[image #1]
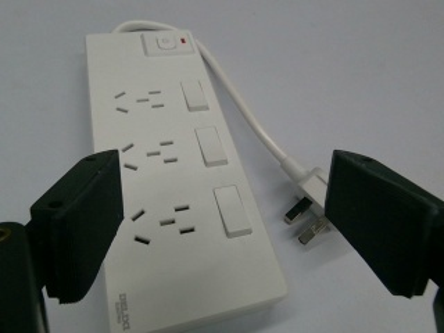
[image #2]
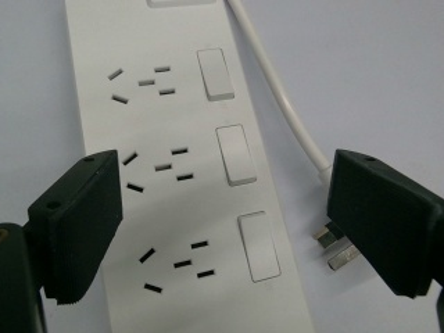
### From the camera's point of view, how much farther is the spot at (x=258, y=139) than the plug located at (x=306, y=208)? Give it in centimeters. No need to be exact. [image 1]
It's 5 cm farther away.

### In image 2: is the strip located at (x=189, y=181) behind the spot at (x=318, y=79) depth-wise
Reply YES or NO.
NO

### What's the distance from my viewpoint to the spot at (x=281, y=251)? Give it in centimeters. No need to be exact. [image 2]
Its depth is about 14 cm.

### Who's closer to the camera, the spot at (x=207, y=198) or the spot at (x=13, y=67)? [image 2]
It looks like the spot at (x=207, y=198) is nearer.

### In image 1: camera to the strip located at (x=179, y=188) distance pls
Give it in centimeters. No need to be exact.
The strip located at (x=179, y=188) sits about 17 cm away.

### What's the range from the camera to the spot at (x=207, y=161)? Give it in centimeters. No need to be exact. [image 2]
Around 14 cm.

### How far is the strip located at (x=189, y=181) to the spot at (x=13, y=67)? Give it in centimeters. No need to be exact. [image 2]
That's roughly 12 cm.

